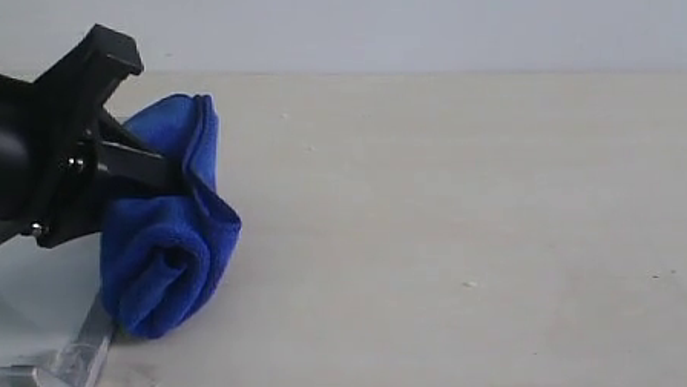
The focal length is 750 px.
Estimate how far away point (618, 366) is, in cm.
37.1
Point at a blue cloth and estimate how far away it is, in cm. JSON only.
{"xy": [167, 246], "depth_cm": 35.6}
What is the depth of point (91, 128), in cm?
33.7
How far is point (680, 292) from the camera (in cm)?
41.7
